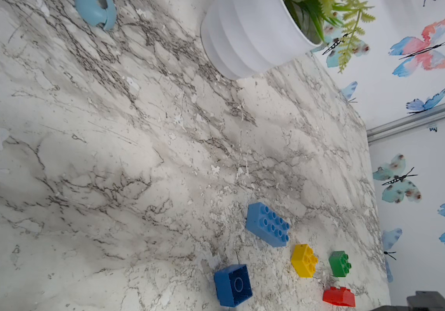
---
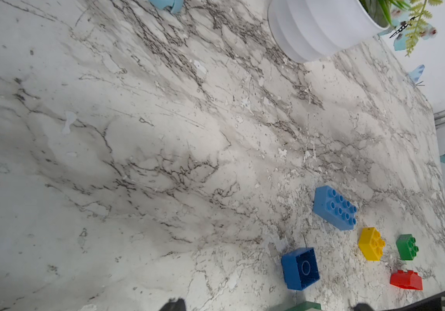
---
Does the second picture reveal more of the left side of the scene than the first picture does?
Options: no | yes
yes
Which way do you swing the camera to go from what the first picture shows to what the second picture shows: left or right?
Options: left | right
left
